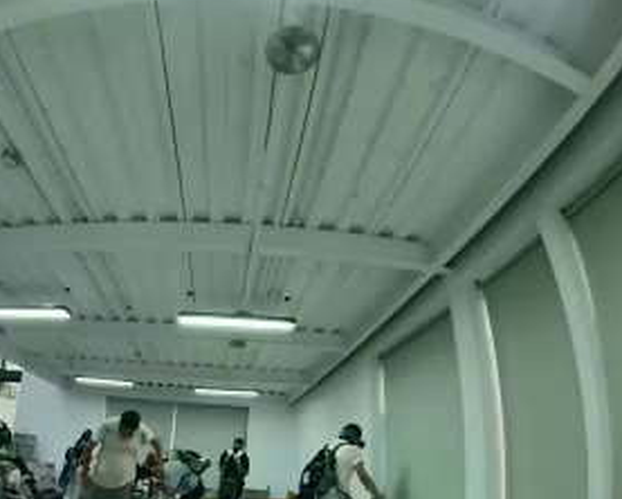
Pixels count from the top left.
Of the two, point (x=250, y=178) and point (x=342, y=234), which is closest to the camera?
point (x=250, y=178)

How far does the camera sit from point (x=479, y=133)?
approximately 2.15 m

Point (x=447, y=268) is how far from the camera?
approximately 2.97 m

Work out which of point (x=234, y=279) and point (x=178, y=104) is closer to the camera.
point (x=178, y=104)

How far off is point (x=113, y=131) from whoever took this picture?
approximately 1.88 m

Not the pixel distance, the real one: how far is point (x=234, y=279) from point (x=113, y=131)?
approximately 1.83 m

